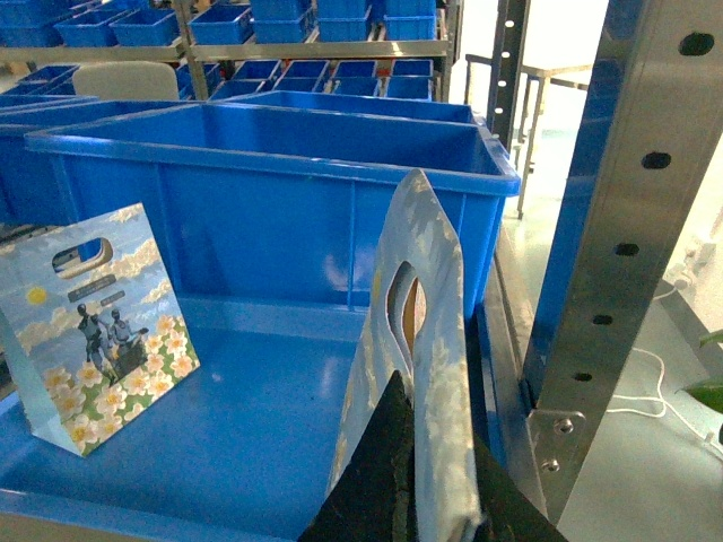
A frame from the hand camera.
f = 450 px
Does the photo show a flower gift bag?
Yes

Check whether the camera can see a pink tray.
No

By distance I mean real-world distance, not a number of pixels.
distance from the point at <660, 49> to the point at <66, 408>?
39.9 cm

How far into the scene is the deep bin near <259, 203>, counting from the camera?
42.4 cm

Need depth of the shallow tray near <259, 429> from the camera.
35.2 cm

